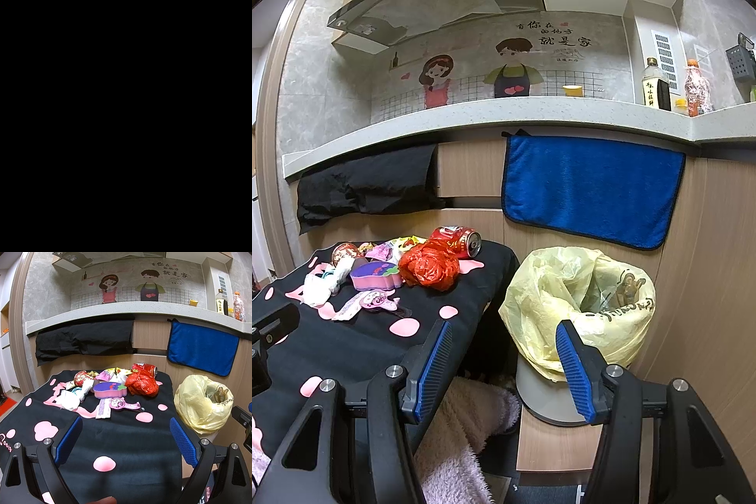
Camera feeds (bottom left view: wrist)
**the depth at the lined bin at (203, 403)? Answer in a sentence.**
From where the picture was taken, the lined bin at (203, 403) is about 314 mm away.

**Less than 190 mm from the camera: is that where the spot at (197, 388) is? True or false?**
False.

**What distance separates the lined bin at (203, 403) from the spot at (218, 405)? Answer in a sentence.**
The vector from the lined bin at (203, 403) to the spot at (218, 405) has a length of 60 mm.

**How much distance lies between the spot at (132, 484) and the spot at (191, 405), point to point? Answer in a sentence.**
The distance separating the spot at (132, 484) and the spot at (191, 405) is roughly 312 mm.

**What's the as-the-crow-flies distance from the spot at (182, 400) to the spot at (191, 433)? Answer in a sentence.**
The vector from the spot at (182, 400) to the spot at (191, 433) has a length of 336 mm.

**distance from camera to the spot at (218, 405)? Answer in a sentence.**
From the lens, the spot at (218, 405) is about 293 mm away.

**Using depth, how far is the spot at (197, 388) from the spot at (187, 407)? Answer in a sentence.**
The spot at (187, 407) lies at a distance from the spot at (197, 388) of about 75 mm.

